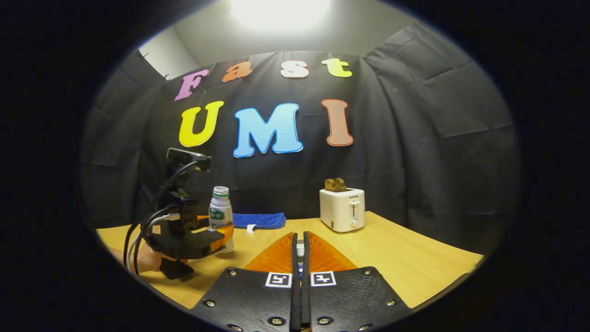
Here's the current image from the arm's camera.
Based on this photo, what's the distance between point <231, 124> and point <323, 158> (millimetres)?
549mm.

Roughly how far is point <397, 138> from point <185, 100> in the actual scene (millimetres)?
1430mm.

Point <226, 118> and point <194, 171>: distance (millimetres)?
395mm.

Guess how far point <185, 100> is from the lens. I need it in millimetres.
749mm.

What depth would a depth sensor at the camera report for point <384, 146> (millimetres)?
664mm.

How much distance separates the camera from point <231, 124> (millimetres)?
726mm.

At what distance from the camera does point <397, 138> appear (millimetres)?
606mm.

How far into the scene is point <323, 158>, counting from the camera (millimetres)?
729mm.

